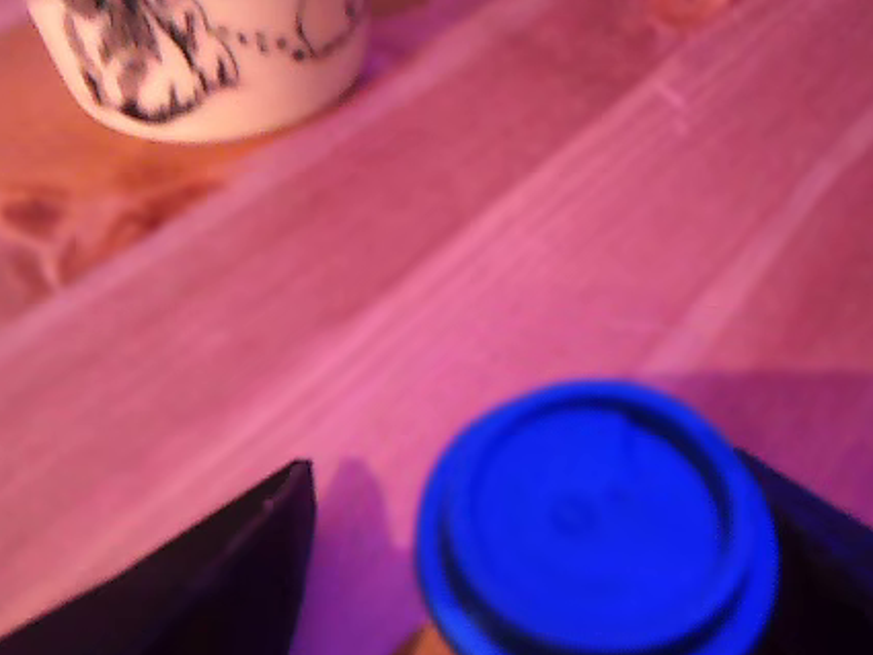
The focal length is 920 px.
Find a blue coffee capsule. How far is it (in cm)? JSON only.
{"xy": [600, 557], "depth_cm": 8.9}
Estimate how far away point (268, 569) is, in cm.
10.7
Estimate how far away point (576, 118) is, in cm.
21.1
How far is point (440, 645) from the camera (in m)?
0.125
